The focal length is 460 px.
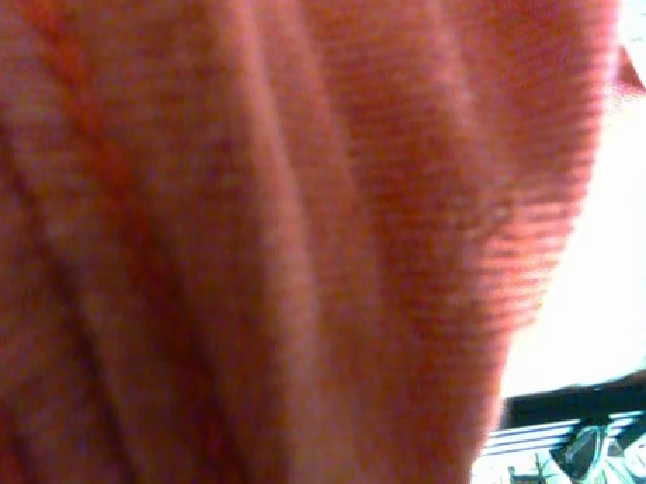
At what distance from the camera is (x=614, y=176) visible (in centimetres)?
19.8

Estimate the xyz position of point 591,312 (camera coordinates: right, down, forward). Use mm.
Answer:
(152, 40, 274)

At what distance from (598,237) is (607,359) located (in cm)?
14.1

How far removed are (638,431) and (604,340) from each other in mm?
111

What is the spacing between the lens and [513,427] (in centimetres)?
34.8

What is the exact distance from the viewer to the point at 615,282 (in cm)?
25.6

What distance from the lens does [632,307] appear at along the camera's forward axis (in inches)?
10.91

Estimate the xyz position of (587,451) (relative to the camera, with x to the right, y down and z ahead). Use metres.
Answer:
(0.198, 0.158, 0.362)

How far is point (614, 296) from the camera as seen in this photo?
0.265 metres

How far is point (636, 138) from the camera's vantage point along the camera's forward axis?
185 mm

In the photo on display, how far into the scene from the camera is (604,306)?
0.271 meters

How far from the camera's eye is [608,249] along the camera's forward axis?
0.766 feet

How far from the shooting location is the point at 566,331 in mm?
286

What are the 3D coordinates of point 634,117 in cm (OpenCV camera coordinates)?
(11.3, -4.6, 17.8)
